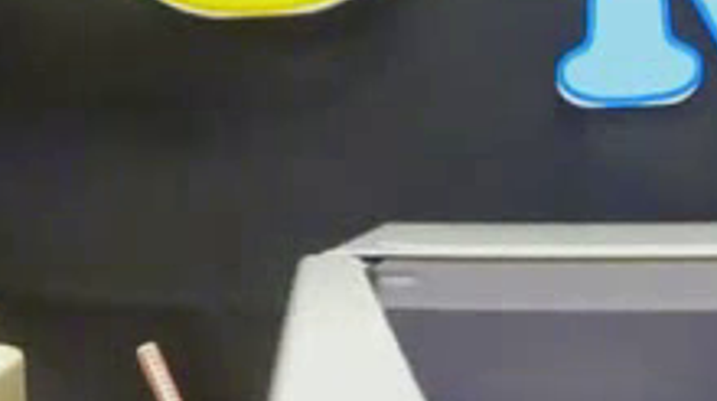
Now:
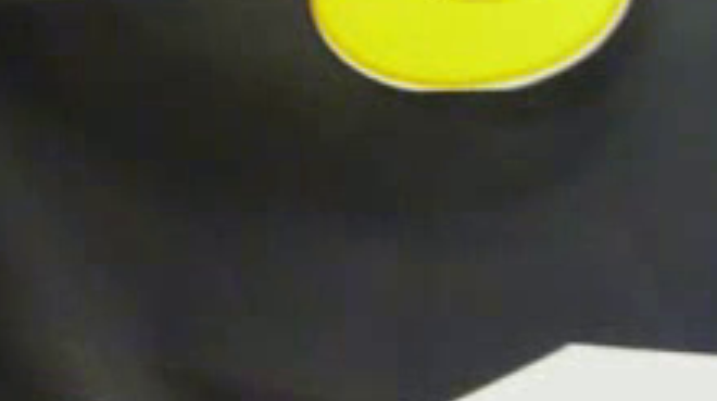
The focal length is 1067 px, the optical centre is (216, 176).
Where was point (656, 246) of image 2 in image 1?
[436, 143]
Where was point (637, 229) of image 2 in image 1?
[420, 129]
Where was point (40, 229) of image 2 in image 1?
out of view
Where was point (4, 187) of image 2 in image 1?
out of view
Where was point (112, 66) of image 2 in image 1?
out of view
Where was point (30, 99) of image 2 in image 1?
out of view
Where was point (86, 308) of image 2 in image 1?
out of view
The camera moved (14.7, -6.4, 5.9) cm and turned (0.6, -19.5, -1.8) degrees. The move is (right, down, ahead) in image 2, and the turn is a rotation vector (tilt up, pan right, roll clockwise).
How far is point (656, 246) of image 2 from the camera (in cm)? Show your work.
Match in image 1: (436, 143)
Lens distortion: too large to triangulate
Depth by eye ≈ 64.4 cm
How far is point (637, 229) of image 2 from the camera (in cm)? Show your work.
Match in image 1: (420, 129)
Lens distortion: too large to triangulate
Depth by eye ≈ 65.4 cm
